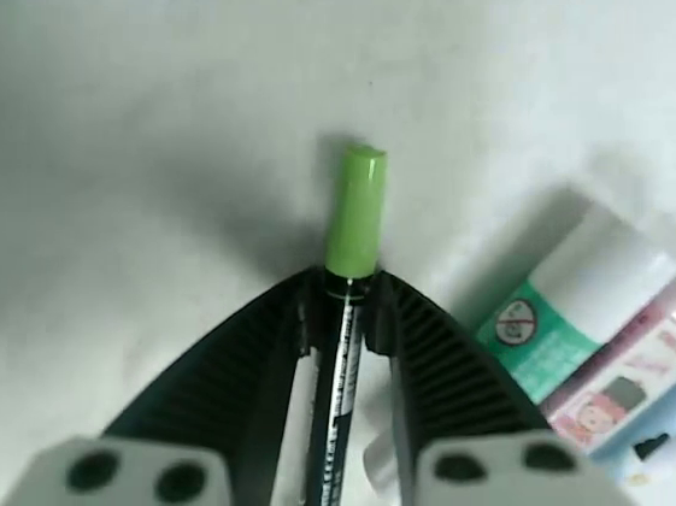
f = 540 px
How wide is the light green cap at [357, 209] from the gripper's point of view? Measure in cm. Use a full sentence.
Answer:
The estimated width of the light green cap at [357, 209] is 1 centimeter.
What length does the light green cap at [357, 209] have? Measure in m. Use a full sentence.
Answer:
Physically, the light green cap at [357, 209] is about 0.03 meters in length.
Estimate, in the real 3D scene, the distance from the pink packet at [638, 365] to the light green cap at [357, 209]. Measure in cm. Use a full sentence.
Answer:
A straight line from the pink packet at [638, 365] to the light green cap at [357, 209] would be 8 centimeters long.
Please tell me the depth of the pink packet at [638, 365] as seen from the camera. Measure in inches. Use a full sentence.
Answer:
In camera coordinates, the pink packet at [638, 365] has a depth of 5 inches.
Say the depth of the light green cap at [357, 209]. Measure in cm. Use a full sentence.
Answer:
Looking through the camera, the light green cap at [357, 209] is about 12 centimeters away.
